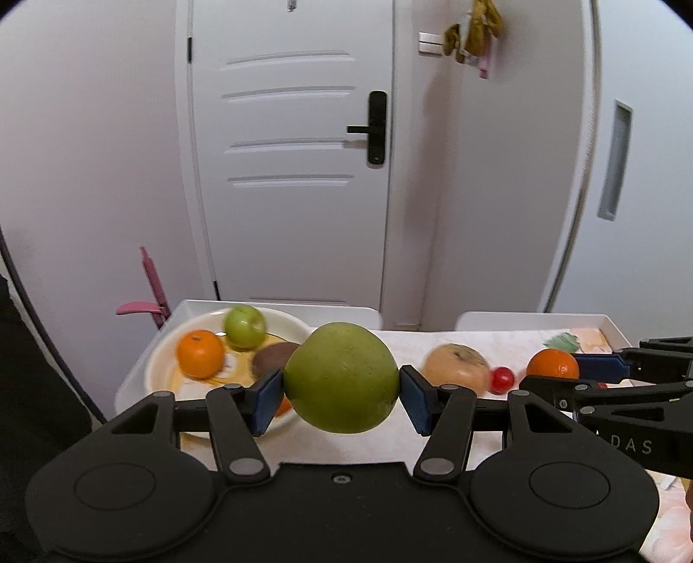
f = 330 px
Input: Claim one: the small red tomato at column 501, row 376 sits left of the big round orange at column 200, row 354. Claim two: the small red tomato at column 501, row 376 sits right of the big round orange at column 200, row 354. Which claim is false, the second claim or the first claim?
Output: The first claim.
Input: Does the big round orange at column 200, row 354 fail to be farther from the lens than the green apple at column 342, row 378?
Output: No.
